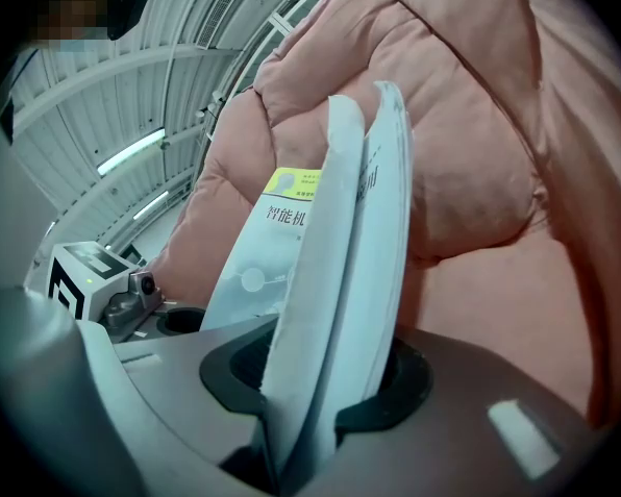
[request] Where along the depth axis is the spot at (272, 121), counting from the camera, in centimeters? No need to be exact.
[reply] 28 cm
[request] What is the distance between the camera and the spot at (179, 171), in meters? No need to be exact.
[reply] 3.87 m
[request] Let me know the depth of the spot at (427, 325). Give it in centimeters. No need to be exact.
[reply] 10 cm
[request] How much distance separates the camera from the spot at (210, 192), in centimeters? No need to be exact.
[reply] 27 cm
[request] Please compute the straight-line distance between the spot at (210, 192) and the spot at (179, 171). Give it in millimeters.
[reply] 5903 mm
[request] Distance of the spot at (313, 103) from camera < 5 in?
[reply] no
